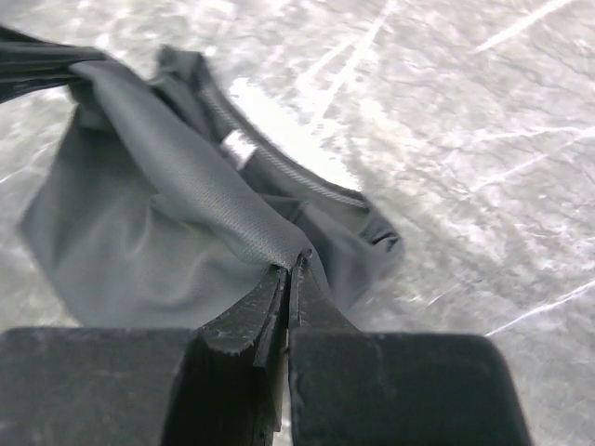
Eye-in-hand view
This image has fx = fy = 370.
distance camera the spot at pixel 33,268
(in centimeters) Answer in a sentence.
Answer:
It's about 30.0cm away.
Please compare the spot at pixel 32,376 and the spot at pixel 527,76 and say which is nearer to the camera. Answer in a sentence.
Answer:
The spot at pixel 32,376 is the nearer one.
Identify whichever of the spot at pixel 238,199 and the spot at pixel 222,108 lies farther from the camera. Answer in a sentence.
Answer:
The spot at pixel 222,108, it's more distant.
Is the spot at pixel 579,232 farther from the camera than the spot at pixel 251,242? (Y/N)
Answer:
Y
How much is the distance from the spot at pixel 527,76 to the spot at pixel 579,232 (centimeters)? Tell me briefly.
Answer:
roughly 9.4cm
